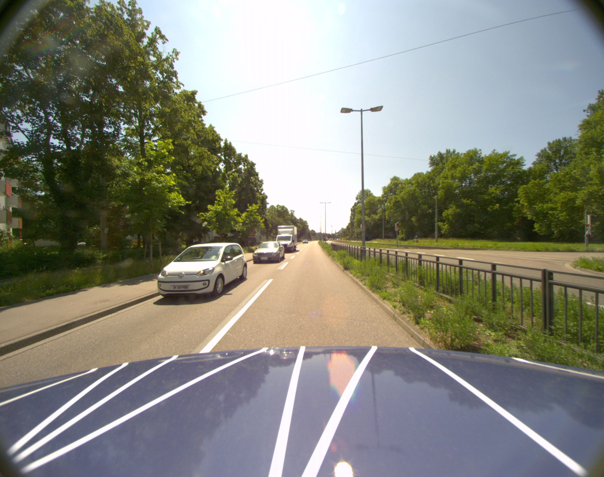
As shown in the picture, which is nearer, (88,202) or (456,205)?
(88,202)

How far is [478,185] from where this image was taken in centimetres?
5716

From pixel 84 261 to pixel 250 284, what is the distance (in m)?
9.65

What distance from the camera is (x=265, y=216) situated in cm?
3879

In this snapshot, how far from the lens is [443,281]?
4.91 meters

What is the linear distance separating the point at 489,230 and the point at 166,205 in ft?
196

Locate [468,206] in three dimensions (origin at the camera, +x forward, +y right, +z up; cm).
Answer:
(5046, 3928, 821)

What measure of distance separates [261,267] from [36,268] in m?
9.66

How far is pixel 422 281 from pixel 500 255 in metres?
17.3

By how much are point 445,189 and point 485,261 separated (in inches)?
1966

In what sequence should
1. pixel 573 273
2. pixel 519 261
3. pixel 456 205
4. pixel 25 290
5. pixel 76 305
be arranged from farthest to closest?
pixel 456 205 > pixel 519 261 > pixel 573 273 > pixel 25 290 > pixel 76 305

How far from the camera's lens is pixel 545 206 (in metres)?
33.3

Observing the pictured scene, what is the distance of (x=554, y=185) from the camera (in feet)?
112

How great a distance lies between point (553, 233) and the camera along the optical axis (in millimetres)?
41984

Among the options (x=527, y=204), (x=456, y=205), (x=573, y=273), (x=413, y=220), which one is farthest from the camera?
(x=413, y=220)

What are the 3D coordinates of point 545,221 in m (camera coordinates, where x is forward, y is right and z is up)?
(34.72, 39.64, 3.21)

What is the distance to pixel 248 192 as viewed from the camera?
1414 inches

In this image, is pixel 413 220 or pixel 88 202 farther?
pixel 413 220

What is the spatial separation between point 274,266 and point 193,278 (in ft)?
25.2

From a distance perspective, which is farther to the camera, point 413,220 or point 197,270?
point 413,220

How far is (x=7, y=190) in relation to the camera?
19201 mm

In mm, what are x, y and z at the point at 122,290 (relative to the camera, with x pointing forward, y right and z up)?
(6872, -5864, -1603)

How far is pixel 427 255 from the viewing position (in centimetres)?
1897
